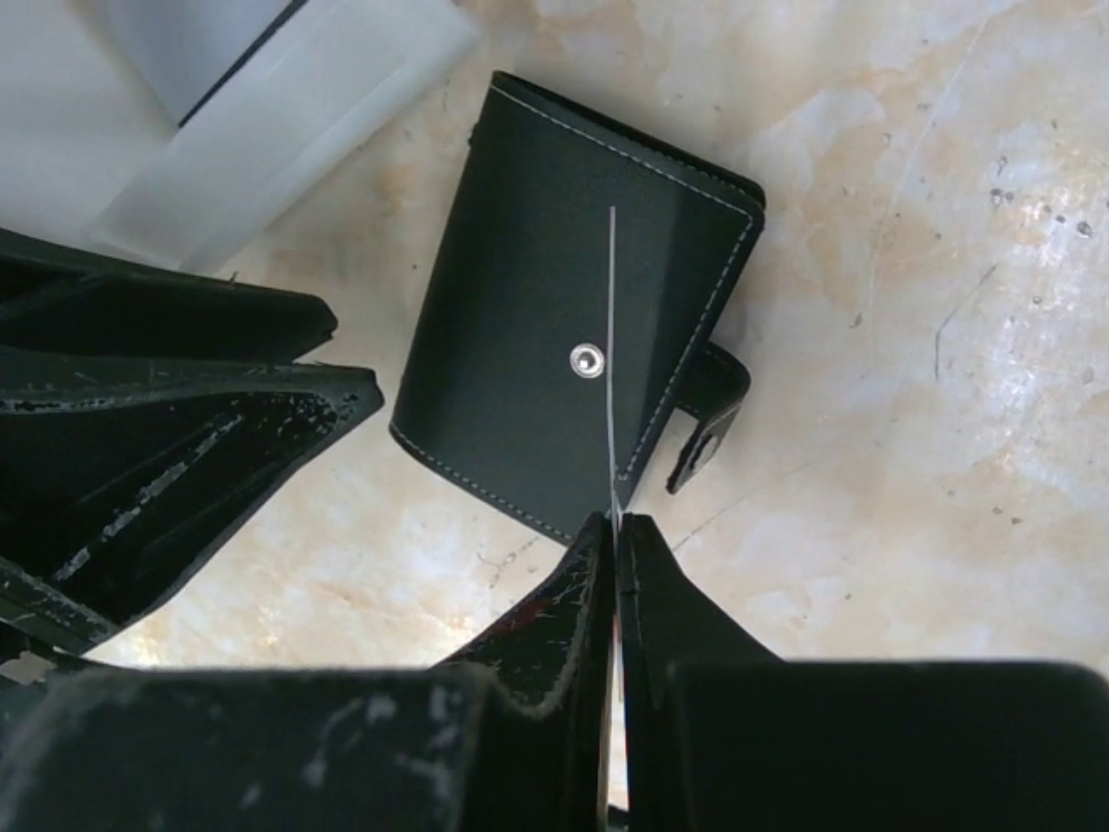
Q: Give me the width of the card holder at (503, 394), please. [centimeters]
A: ~8.8 cm
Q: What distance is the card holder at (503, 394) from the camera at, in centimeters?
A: ~19.9 cm
